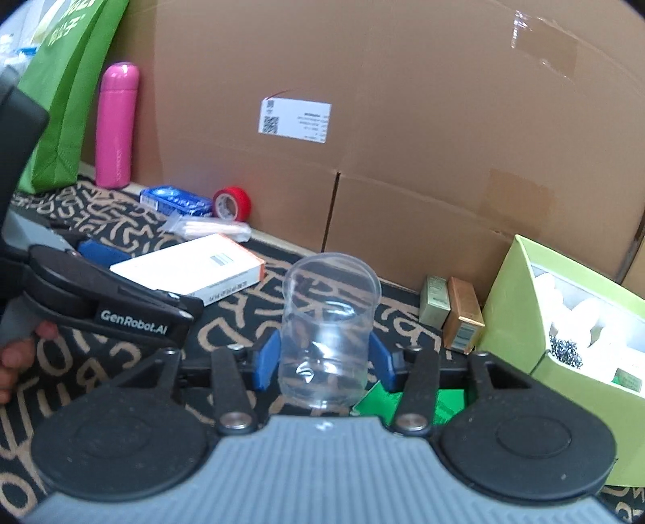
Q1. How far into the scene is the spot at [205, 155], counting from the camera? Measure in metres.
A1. approx. 0.350 m

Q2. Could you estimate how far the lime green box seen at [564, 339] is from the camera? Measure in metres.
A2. approx. 0.168 m

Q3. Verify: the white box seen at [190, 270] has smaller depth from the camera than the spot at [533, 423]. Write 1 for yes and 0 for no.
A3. 0

